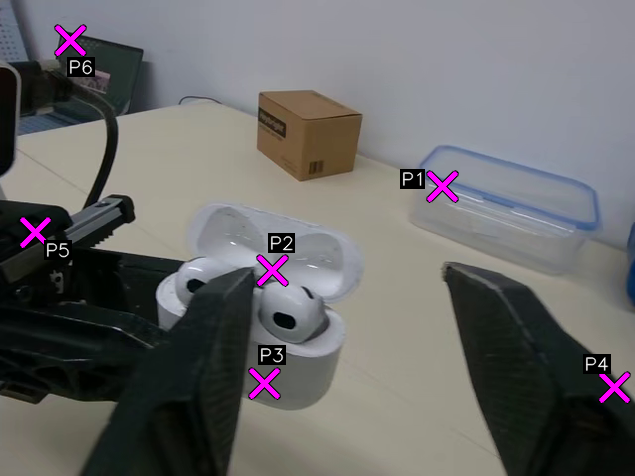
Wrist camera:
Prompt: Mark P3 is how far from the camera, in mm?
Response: approx. 100 millimetres

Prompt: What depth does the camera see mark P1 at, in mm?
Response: approx. 460 millimetres

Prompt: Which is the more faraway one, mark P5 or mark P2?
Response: mark P5

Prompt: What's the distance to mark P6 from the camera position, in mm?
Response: approx. 982 millimetres

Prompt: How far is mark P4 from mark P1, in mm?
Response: approx. 419 millimetres

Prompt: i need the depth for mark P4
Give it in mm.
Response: approx. 61 millimetres

